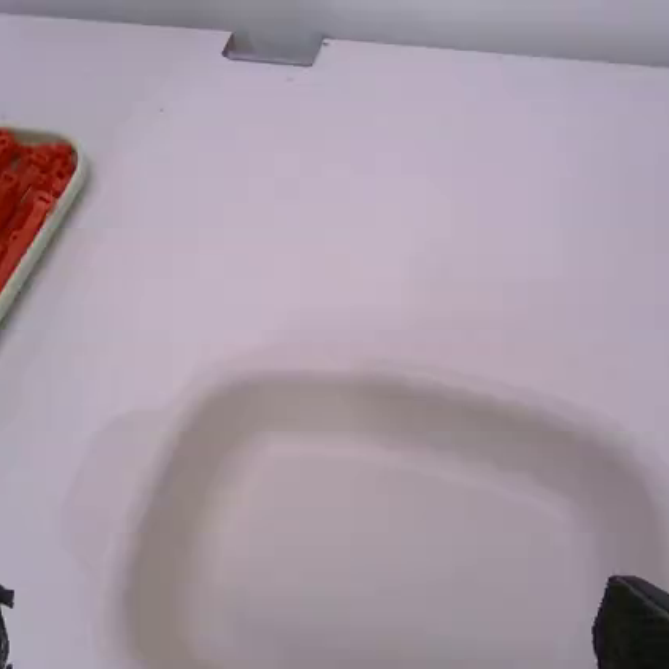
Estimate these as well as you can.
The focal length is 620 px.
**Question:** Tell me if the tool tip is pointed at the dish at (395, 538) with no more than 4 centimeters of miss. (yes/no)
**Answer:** No.

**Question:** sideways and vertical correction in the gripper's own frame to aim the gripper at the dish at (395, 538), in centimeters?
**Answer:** Right by 3.6 centimeters and down by 9.1 centimeters.

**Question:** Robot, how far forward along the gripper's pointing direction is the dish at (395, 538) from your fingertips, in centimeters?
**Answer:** 12.9 centimeters.

